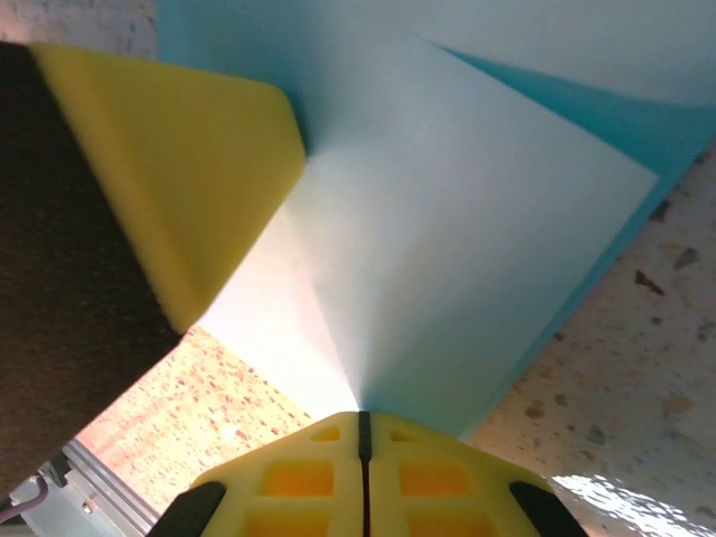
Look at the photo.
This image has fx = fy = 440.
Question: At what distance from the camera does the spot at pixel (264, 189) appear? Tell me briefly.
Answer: It's roughly 6.7 cm from the lens.

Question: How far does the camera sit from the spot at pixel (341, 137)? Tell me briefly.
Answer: About 7.5 cm.

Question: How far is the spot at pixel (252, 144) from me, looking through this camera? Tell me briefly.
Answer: The depth is 6.4 cm.

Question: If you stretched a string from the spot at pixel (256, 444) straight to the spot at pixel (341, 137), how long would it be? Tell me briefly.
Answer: It's about 10.8 cm.

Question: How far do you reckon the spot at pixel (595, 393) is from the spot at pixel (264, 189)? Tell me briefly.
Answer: Best guess: 6.1 cm.

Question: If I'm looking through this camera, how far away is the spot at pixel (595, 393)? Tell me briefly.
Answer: I'd estimate 6.8 cm.

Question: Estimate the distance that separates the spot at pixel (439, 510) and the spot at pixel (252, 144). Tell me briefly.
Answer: About 5.7 cm apart.

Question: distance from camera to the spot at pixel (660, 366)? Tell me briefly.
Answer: Maybe 6.1 cm.

